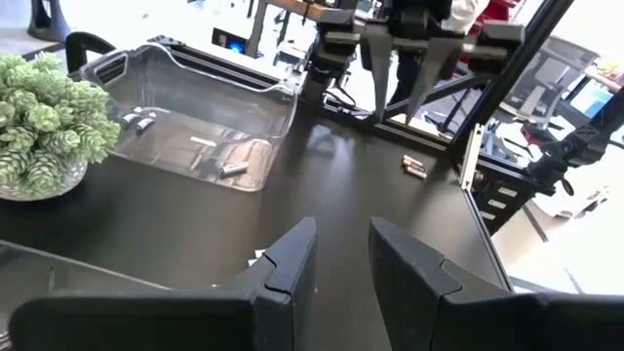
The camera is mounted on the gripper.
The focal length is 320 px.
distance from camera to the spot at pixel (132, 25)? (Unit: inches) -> 96.7 in
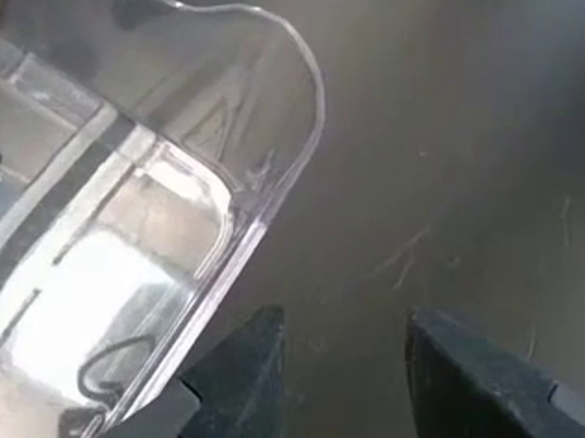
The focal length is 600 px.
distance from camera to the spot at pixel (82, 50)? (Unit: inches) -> 10.1 in
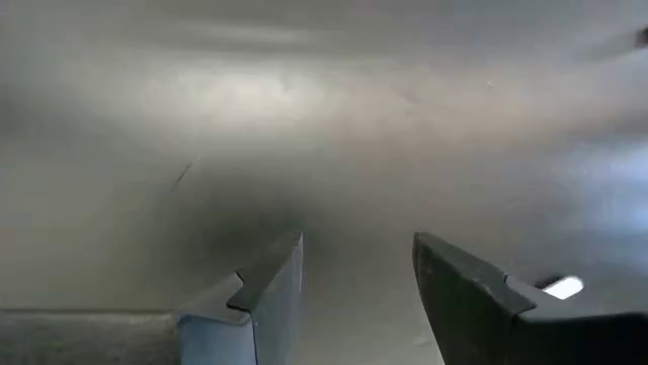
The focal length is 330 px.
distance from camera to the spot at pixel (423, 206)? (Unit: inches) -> 7.1 in
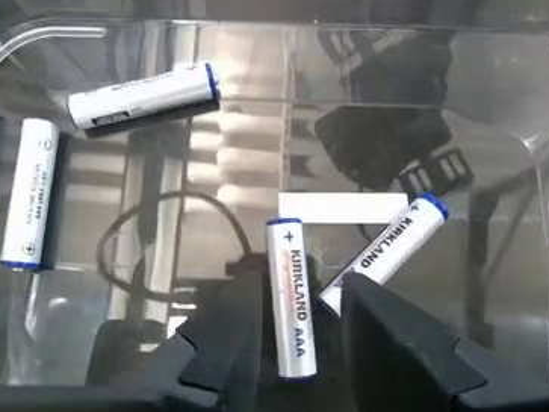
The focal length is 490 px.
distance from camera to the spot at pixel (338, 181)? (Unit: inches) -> 5.7 in
